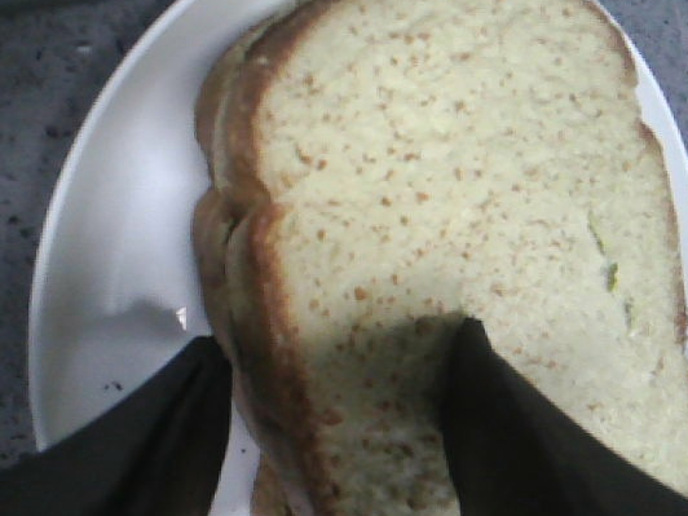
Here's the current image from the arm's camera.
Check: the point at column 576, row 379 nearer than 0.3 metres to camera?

yes

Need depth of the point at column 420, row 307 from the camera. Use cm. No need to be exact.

12 centimetres, roughly.

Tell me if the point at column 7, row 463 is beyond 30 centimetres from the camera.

no

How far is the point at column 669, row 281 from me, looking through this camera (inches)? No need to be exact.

Its depth is about 6 inches.

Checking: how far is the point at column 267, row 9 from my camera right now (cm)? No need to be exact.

About 13 centimetres.

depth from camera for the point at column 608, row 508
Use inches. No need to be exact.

The camera is 3 inches from the point at column 608, row 508.

